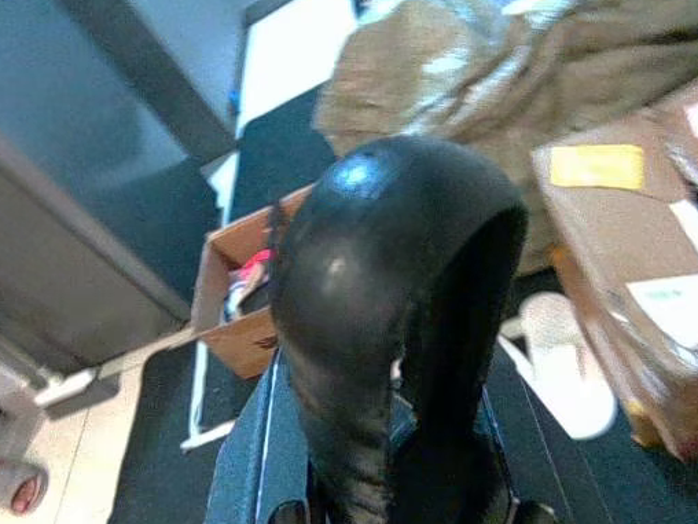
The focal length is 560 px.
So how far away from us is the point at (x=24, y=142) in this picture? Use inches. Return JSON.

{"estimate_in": 42.2}

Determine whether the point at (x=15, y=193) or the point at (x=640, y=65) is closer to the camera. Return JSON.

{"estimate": "point at (x=640, y=65)"}

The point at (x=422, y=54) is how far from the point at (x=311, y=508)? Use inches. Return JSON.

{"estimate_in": 35.8}

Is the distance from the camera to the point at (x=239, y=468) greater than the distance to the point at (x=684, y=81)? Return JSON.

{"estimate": false}

